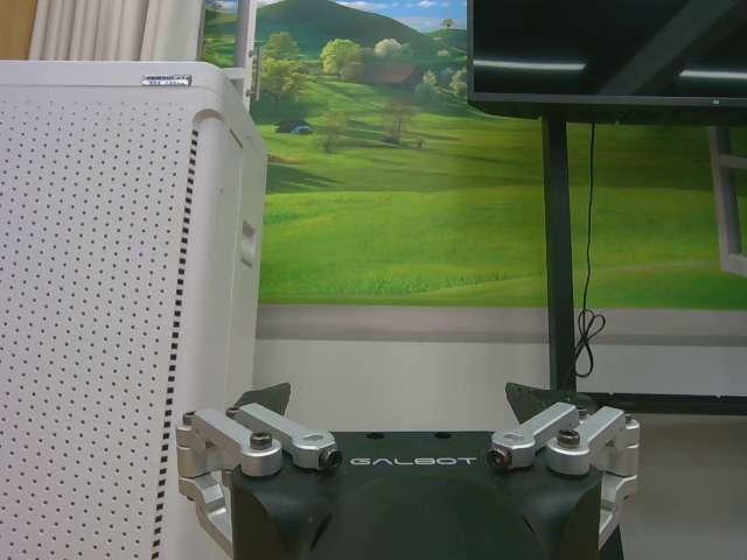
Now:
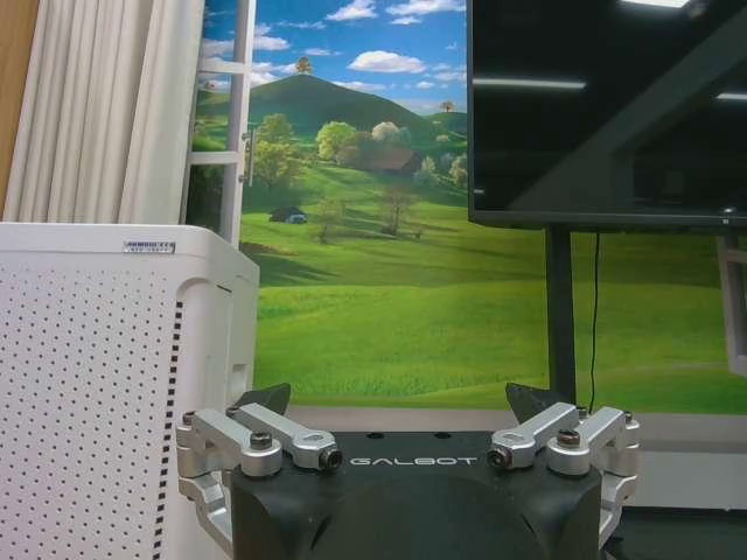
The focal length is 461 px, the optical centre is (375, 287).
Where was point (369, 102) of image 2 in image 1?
[371, 20]
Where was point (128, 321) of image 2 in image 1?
[147, 146]
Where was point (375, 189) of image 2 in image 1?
[377, 102]
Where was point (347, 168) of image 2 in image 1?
[350, 82]
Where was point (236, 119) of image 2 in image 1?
[243, 36]
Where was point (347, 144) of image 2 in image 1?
[350, 59]
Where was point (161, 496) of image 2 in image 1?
[178, 303]
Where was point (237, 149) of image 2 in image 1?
[244, 66]
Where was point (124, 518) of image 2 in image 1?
[143, 322]
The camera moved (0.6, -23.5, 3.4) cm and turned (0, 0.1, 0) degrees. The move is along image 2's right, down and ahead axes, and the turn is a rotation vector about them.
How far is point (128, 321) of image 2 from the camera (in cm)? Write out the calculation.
Match in image 1: (147, 146)
Lens distortion: small
With the camera's turn undone = (147, 146) rotated by (0, -0.1, 0) degrees = (146, 146)
Disparity in y = 146 − 321 = -175 px
Pixels from centre = 146 − 287 = -141 px
Depth = (focal length × move down − pixels from centre × move ahead) / disparity = (461 × (-23.5) − (-141) × 3.4) / (-175) = (-10833.5 − (-479.4)) / (-175) = -10354.1 / (-175) = 59.2 cm
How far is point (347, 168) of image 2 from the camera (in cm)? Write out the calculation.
Match in image 1: (350, 82)
Lens distortion: small
With the camera's turn undone = (350, 82) rotated by (0, -0.1, 0) degrees = (349, 82)
Disparity in y = 82 − 168 = -86 px
Pixels from centre = 82 − 287 = -205 px
Depth = (focal length × move down − pixels from centre × move ahead) / disparity = (461 × (-23.5) − (-205) × 3.4) / (-86) = (-10833.5 − (-697)) / (-86) = -10136.5 / (-86) = 117.9 cm
